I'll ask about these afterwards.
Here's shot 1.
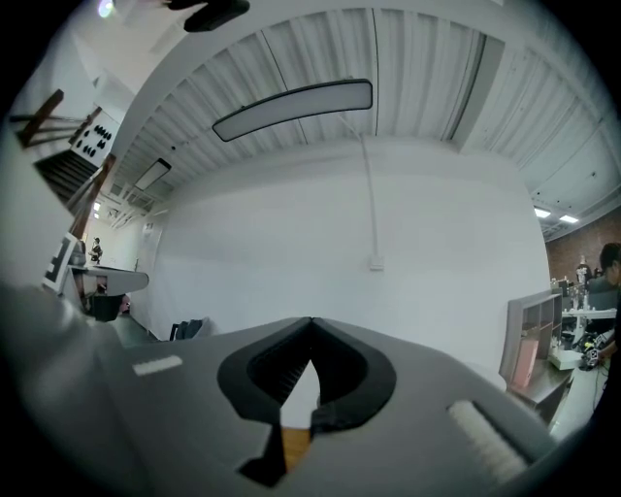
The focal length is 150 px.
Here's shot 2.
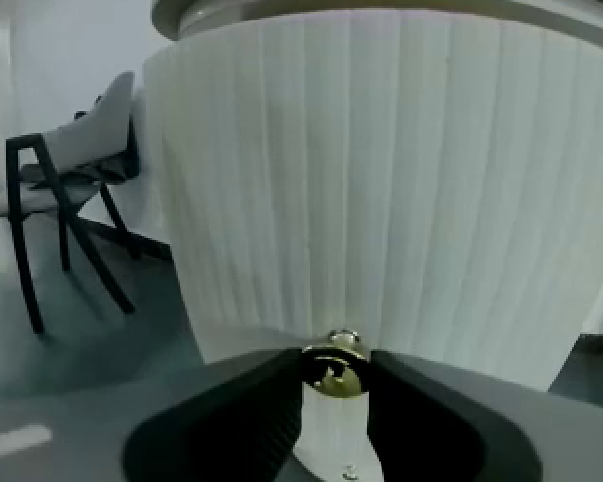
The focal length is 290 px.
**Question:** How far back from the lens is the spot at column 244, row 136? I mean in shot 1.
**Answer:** Depth: 123.0 cm.

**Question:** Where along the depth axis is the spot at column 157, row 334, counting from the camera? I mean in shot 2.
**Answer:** Roughly 87.5 cm from the viewpoint.

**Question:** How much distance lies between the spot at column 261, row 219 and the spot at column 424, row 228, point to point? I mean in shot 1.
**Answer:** 123.6 cm or so.

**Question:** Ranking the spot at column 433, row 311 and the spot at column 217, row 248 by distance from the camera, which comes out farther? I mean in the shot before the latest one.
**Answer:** The spot at column 217, row 248 is more distant.

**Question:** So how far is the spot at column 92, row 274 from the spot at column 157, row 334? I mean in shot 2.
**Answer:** Just about 50.2 cm.

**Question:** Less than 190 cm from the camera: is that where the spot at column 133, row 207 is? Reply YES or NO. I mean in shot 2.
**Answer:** YES.

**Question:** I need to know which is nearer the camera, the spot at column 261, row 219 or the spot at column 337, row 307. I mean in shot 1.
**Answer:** The spot at column 337, row 307 is nearer the lens.

